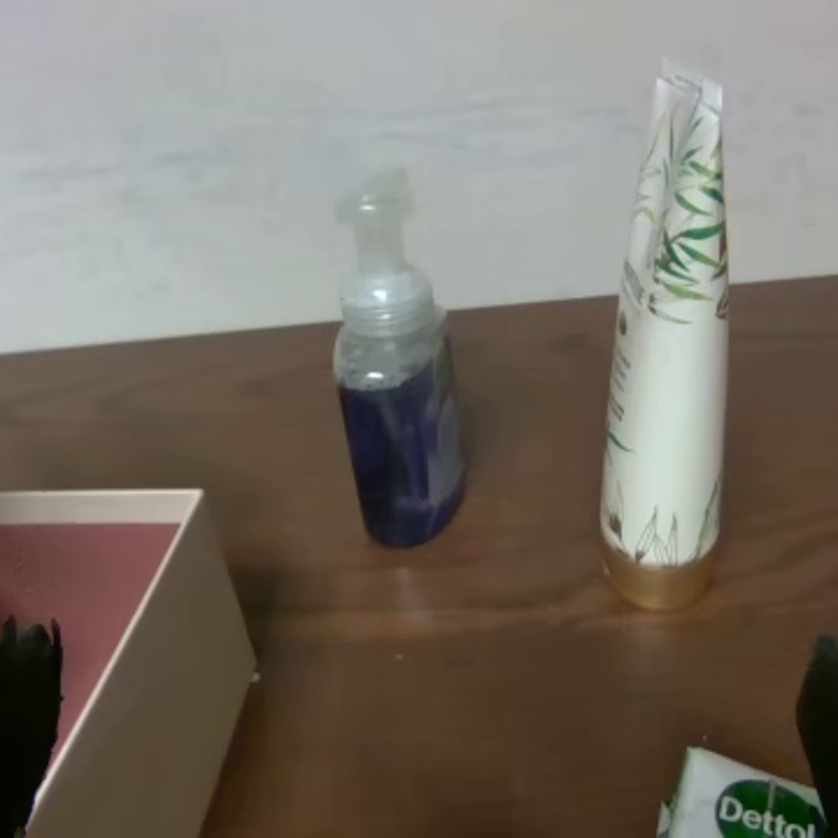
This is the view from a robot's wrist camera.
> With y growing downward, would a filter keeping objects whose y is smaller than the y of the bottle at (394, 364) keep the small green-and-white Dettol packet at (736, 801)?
No
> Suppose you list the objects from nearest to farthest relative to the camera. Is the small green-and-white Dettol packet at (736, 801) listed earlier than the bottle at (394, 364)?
Yes
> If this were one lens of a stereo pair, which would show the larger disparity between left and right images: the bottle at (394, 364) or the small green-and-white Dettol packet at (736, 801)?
The small green-and-white Dettol packet
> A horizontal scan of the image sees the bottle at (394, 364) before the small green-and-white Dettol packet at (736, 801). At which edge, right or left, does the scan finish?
Right
